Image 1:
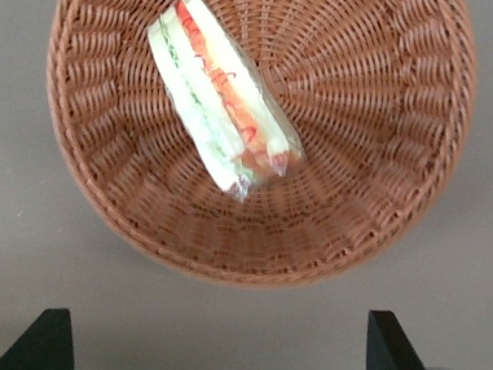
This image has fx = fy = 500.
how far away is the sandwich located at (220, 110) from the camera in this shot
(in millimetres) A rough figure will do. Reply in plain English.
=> Around 303 mm.
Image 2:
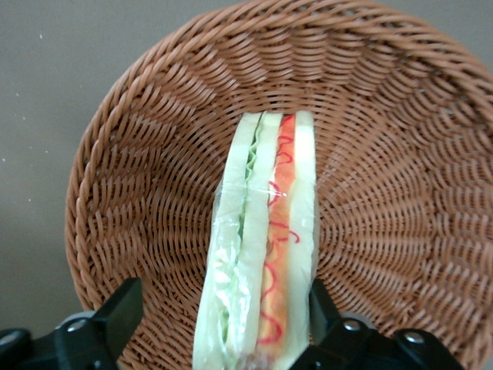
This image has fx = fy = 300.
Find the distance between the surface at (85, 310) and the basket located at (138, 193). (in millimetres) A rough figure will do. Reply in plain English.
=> I get 86 mm.
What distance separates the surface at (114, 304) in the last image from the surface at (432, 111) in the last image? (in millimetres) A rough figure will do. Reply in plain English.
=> It's about 205 mm.
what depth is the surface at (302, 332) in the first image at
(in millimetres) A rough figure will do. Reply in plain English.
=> Roughly 458 mm from the viewpoint.
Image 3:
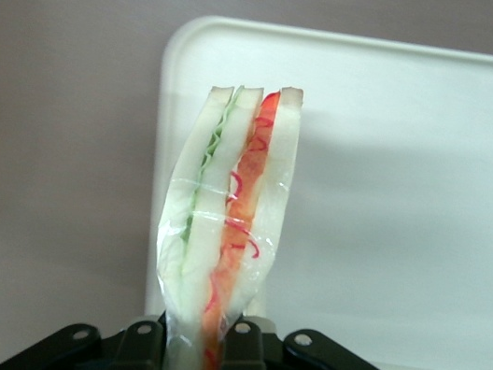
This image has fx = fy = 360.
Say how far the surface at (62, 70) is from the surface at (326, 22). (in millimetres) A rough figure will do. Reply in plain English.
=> Just about 184 mm.
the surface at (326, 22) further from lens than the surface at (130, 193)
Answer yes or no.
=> no
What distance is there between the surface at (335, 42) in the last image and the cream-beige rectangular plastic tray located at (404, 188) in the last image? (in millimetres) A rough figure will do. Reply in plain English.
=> Roughly 114 mm in a straight line.
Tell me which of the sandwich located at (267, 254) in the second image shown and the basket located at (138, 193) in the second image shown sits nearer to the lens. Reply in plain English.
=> The sandwich.
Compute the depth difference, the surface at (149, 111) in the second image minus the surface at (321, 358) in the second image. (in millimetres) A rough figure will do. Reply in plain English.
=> It's 102 mm deeper.
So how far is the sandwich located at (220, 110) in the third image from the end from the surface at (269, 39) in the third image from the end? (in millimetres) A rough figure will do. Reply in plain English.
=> Approximately 100 mm.
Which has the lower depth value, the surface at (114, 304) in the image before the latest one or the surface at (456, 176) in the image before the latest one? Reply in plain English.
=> It looks like the surface at (114, 304) in the image before the latest one is nearer.
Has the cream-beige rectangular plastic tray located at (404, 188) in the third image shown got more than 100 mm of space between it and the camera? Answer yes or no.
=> yes
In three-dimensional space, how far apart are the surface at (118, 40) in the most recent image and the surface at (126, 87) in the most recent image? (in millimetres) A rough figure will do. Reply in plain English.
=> About 31 mm apart.
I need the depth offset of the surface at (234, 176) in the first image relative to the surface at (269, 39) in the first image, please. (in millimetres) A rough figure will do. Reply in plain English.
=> Looks like -74 mm.
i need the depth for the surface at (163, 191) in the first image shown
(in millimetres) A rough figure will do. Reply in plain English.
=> The depth is 407 mm.
